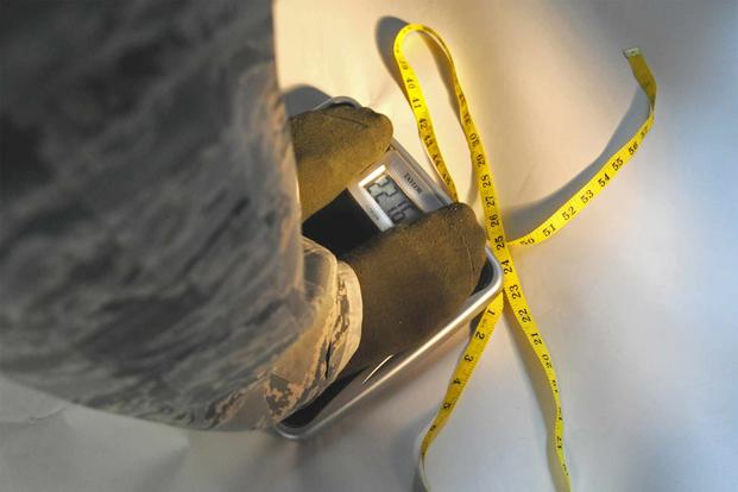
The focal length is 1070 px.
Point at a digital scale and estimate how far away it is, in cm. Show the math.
Location: (357, 226)
Edges: (333, 421), (402, 147)
Size in pixels = √((402 − 333)² + (421 − 147)²) = 283 px
Actual size ≈ 29.5 cm
Distance = focal length × actual size / size in pixels = 1070 × 29.5 / 283 = 111.5 cm
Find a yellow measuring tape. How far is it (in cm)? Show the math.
Location: (498, 227)
Edges: (434, 31), (566, 487)
Size in pixels = √((566 − 434)² + (487 − 31)²) = 475 px
Actual size ≈ 51.8 cm
Distance = focal length × actual size / size in pixels = 1070 × 51.8 / 475 = 116.7 cm
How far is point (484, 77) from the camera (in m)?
1.25
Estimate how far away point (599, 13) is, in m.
1.26
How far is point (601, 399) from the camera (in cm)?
108.4
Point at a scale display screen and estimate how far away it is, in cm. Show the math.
Location: (392, 200)
Edges: (373, 181), (414, 219)
Size in pixels = √((414 − 373)² + (219 − 181)²) = 56 px
Actual size ≈ 5.9 cm
Distance = focal length × actual size / size in pixels = 1070 × 5.9 / 56 = 112.7 cm
